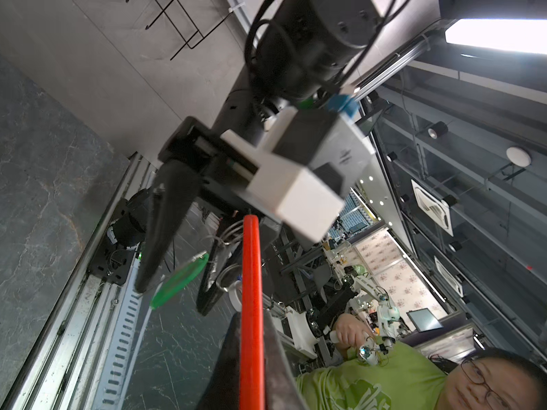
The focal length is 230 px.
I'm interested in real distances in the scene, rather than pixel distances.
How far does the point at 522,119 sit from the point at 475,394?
10.384ft

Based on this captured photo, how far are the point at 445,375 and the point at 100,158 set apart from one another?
115.4 centimetres

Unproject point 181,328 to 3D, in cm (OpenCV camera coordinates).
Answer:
(-20.3, 24.9, 49.2)

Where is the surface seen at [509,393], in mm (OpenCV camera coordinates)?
(546, 410, 614)

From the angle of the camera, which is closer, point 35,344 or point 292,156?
point 292,156

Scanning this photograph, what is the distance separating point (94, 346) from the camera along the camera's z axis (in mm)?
335

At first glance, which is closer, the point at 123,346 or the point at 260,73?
the point at 260,73

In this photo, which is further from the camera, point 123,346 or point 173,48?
point 173,48

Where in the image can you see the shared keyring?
(251, 284)

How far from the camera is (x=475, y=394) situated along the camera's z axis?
2.137 feet

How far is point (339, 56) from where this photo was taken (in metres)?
0.131

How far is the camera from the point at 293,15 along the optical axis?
0.134m

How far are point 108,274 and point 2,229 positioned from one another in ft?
0.520

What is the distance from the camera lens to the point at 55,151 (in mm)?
435

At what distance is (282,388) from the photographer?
0.207 feet

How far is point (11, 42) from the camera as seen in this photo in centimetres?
46.4

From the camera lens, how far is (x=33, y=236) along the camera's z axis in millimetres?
330

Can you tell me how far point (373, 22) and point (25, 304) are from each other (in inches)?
18.72
